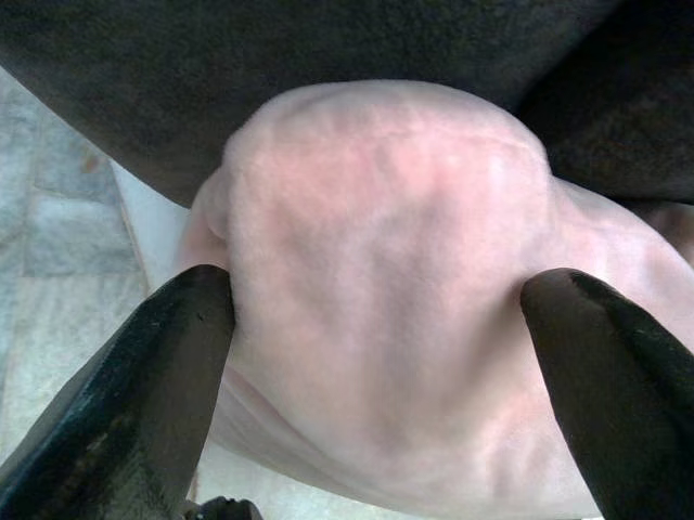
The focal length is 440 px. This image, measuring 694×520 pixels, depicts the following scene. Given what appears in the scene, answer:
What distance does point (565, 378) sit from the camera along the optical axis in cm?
8.4

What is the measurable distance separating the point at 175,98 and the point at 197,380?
0.431 ft

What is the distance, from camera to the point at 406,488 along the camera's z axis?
0.124 meters

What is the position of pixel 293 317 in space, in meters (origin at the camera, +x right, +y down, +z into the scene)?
(-0.012, 0.012, 0.092)

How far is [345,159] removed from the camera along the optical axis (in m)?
0.083

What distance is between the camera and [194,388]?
75mm

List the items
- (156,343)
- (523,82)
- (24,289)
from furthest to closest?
(24,289)
(523,82)
(156,343)

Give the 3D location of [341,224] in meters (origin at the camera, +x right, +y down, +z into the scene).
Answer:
(-0.002, -0.007, 0.086)

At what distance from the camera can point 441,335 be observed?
9.6cm

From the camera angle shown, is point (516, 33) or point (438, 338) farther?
point (516, 33)

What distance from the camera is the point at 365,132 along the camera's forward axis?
8.4 cm

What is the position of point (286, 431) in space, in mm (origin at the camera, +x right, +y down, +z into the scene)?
(-18, 50, 125)

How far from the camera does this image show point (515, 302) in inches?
3.88

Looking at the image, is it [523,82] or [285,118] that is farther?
[523,82]

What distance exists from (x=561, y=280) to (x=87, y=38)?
15.5 centimetres

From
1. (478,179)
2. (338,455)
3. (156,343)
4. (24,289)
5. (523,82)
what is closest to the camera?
(156,343)

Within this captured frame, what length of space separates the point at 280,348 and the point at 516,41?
109 millimetres

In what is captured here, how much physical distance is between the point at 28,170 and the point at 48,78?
313mm

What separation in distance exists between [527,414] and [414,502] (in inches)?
1.77

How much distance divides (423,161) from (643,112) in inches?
4.14

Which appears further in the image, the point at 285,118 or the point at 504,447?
the point at 504,447

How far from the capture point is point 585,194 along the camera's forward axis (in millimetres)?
152

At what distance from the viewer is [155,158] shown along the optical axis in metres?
0.226
